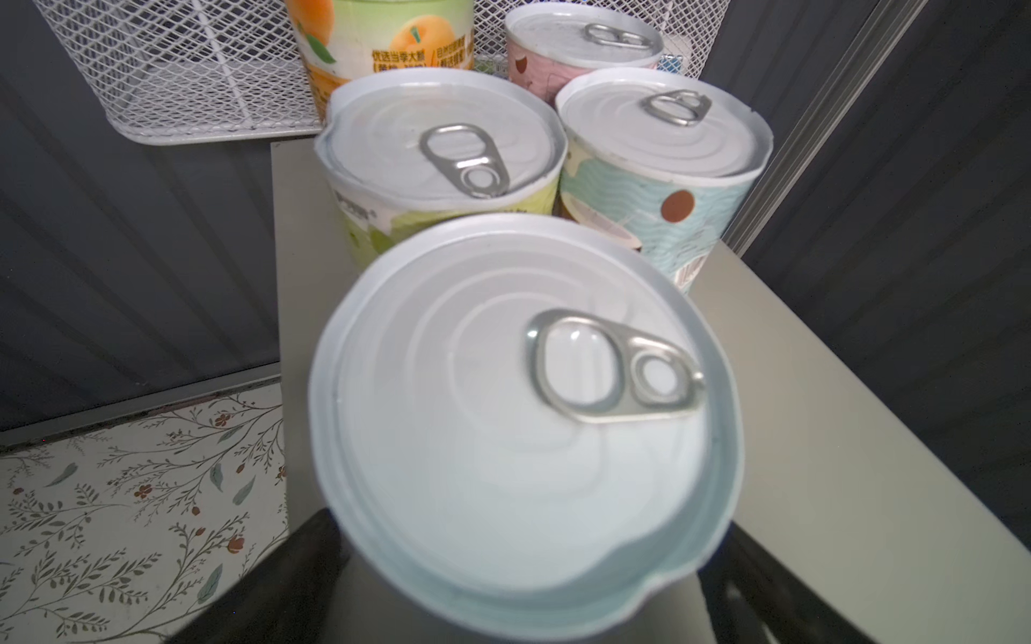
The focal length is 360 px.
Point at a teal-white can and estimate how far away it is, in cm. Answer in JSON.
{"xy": [671, 148], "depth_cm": 11.8}
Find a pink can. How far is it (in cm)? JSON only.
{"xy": [567, 38], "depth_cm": 16.5}
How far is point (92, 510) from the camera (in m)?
0.39
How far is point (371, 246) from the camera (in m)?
0.10
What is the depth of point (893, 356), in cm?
54.6
